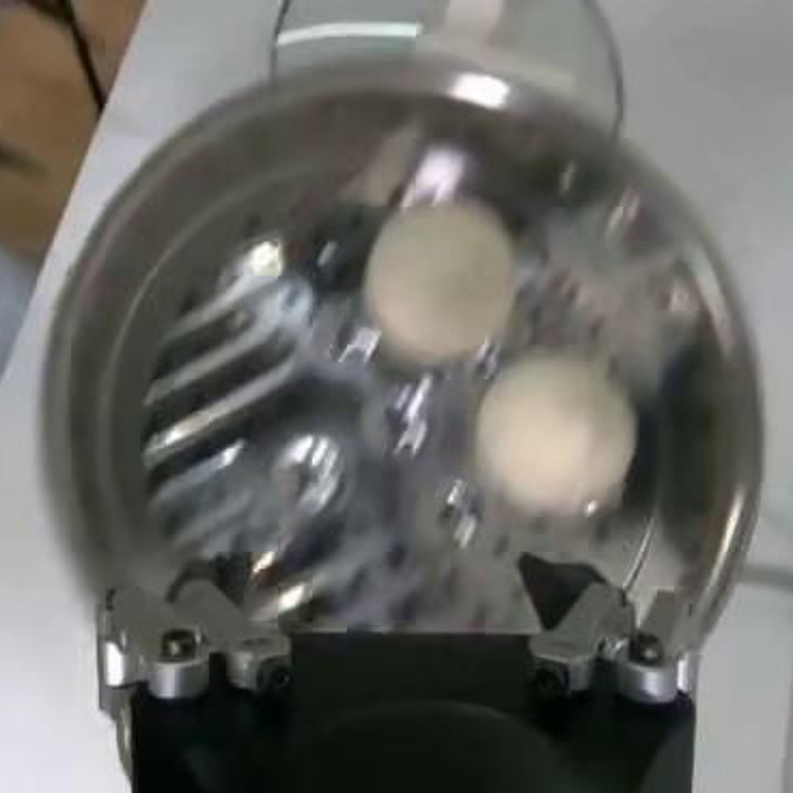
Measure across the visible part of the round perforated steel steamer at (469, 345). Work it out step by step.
Physical size ≈ 29.4 cm
Opposite edges: (54, 334), (752, 354)
Apparent size = √((752 − 54)² + (354 − 334)²) = 698 px
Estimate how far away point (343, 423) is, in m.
0.355
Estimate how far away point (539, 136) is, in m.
0.326
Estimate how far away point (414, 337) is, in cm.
34.7
